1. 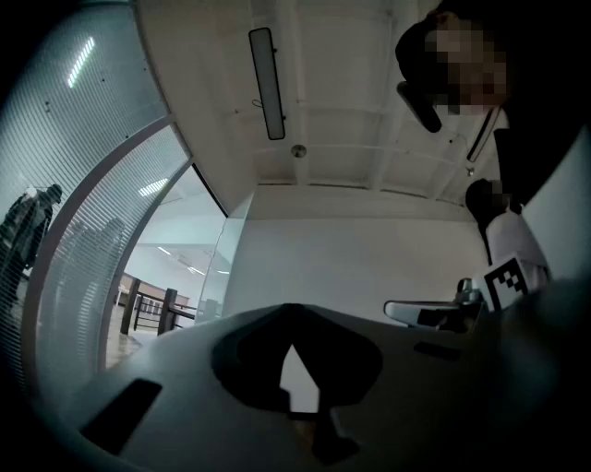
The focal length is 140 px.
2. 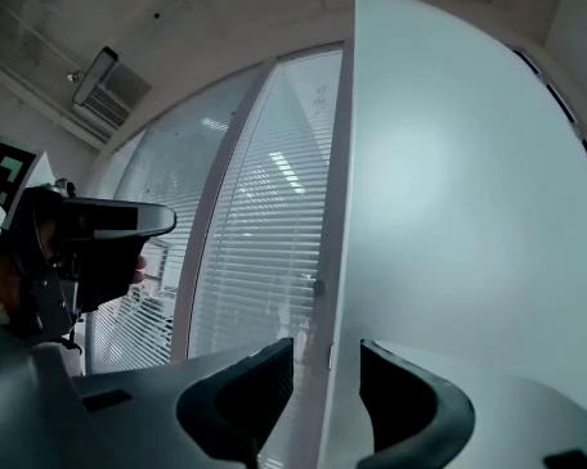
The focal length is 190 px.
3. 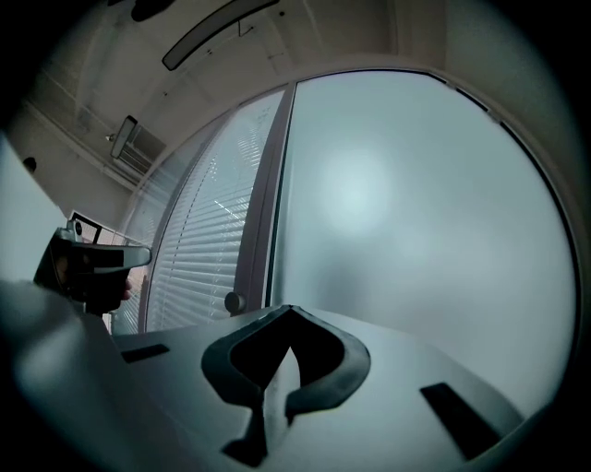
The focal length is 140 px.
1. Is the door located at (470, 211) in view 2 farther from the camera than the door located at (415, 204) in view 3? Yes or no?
yes
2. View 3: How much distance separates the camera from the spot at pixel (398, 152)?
0.22m
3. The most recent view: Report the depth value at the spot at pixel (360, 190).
0.21m
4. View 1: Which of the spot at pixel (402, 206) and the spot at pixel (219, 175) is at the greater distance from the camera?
the spot at pixel (402, 206)
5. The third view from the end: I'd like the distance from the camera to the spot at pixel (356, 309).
1.35m
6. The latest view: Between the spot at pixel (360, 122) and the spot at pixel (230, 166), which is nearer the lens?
the spot at pixel (360, 122)
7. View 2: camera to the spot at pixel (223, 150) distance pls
0.73m
